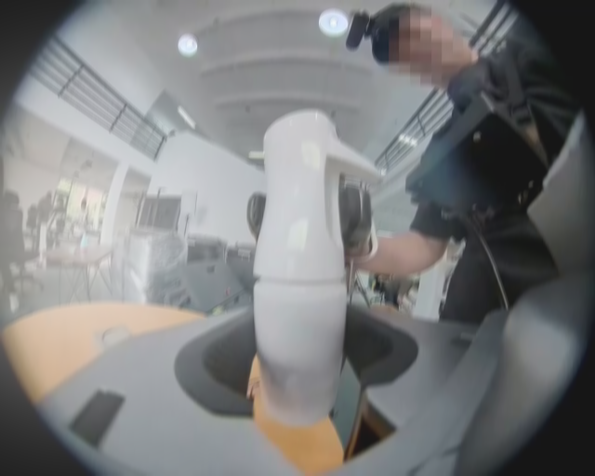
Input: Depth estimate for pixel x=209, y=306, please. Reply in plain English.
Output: Depth: 0.8 meters.
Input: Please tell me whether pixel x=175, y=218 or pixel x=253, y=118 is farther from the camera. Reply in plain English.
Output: pixel x=253, y=118
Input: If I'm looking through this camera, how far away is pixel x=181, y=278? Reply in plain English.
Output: Looks like 0.8 meters.
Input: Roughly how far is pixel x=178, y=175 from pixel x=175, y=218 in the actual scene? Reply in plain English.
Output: ~1.4 meters
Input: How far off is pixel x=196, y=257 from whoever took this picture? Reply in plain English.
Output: It's roughly 1.7 meters from the lens.
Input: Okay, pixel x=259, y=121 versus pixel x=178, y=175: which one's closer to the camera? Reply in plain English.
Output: Pixel x=178, y=175 is in front.
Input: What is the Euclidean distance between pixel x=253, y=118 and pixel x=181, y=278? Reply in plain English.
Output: Approximately 7.2 meters.
